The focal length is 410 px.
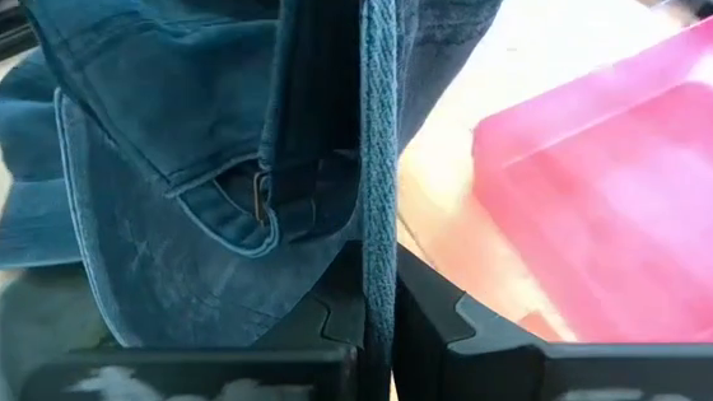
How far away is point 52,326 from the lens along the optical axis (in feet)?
0.935

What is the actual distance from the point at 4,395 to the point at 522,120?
0.428 meters

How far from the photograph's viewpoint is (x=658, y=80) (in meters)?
0.372

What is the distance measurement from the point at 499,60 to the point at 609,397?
42.2 centimetres

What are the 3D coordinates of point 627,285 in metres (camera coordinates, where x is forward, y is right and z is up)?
(0.293, 0.188, -0.059)

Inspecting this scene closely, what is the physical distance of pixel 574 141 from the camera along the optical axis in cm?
35.5

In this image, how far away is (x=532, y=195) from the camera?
335 millimetres

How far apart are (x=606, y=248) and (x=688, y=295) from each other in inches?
2.16

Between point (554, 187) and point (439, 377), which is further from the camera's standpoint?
point (554, 187)

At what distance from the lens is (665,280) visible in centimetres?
29.3

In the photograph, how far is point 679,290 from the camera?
0.288 m

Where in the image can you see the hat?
(167, 195)

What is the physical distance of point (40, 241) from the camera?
0.311 meters

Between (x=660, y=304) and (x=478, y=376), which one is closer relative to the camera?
(x=478, y=376)

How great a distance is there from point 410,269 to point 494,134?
311 millimetres

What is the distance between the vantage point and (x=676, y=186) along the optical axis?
325 mm

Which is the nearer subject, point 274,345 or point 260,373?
point 260,373

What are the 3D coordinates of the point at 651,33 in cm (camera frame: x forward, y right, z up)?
(40.8, 28.7, 16.3)
